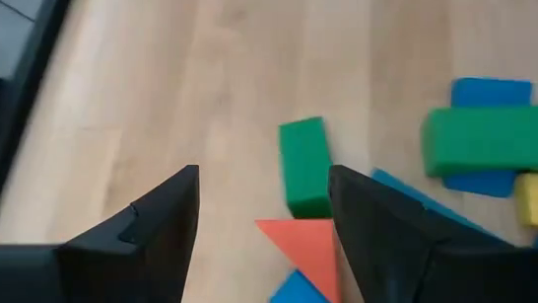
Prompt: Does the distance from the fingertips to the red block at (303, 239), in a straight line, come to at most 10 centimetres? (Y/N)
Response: Y

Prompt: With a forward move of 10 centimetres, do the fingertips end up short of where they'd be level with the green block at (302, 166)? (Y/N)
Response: N

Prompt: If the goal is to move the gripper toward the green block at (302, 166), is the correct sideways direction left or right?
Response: Right

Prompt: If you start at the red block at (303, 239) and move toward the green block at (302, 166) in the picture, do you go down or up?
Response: Up

